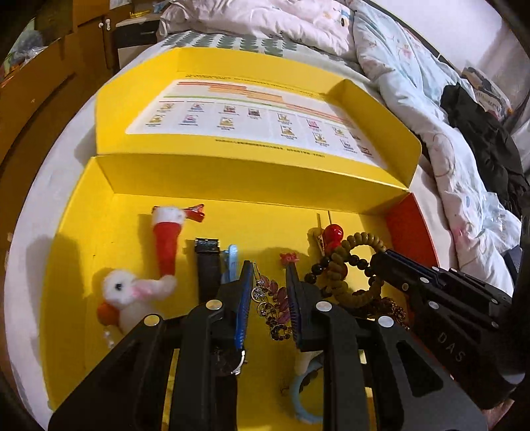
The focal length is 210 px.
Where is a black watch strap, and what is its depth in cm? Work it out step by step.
Pixel: (207, 265)
Edges: (196, 270), (221, 268)
Apparent size = √((221 - 196)² + (270 - 268)²) = 25 px
Real size ≈ 1.9 cm
Distance = focal length × real size / apparent size = 210 × 1.9 / 25 = 16.0 cm
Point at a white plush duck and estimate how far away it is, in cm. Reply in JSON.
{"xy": [128, 298], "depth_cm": 10.0}
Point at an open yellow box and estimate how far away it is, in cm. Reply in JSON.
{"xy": [232, 181], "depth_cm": 17.0}
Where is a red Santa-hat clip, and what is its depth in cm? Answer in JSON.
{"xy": [167, 239], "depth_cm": 13.7}
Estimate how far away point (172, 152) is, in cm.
14.2
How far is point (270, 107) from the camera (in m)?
0.225
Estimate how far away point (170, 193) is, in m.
0.175
